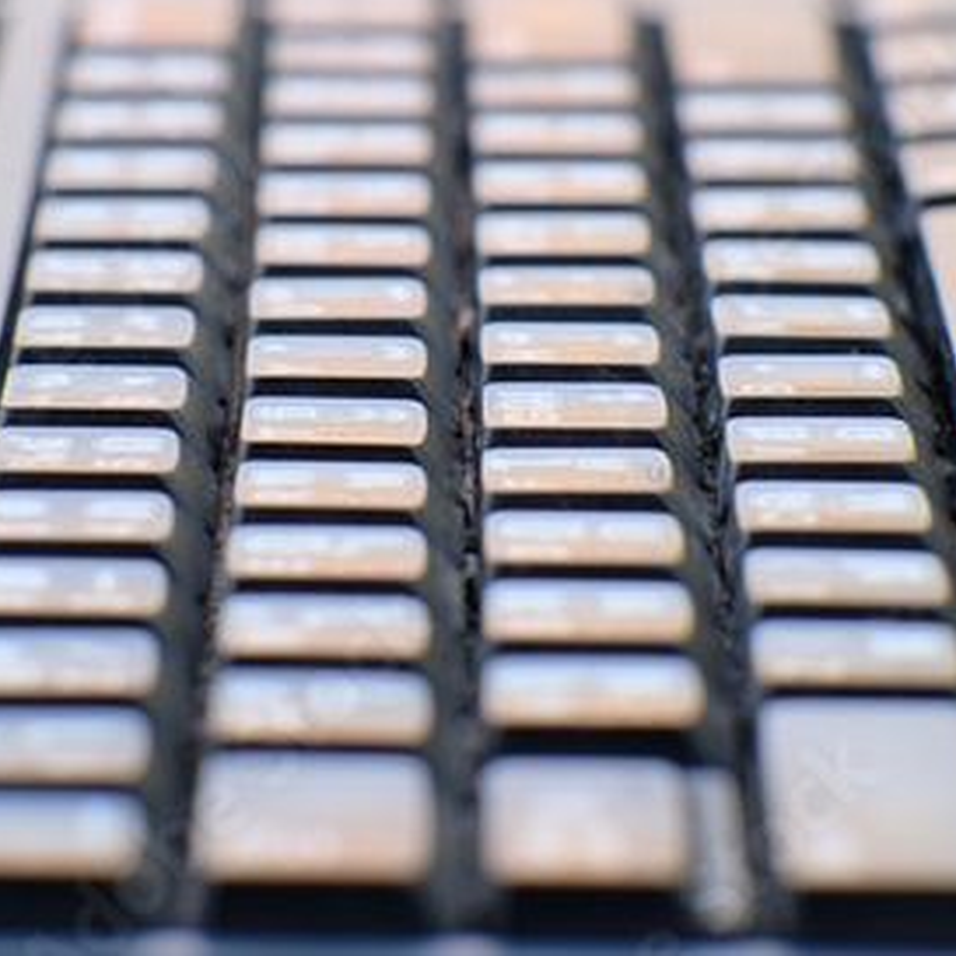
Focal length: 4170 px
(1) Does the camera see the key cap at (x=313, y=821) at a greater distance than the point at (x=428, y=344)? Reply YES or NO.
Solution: NO
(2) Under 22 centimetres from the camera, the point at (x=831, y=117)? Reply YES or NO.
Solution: NO
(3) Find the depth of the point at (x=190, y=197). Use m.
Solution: 0.335
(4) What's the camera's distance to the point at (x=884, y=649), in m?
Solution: 0.287
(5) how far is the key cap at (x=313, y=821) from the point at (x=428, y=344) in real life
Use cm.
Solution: 5.1
